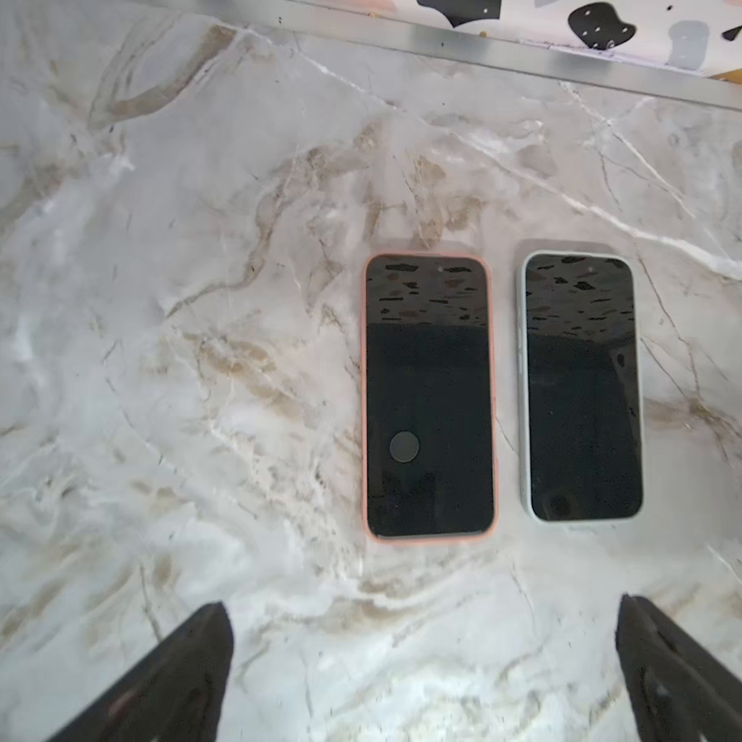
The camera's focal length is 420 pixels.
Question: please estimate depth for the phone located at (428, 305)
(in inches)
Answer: 9.2

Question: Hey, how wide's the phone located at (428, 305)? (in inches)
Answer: 2.9

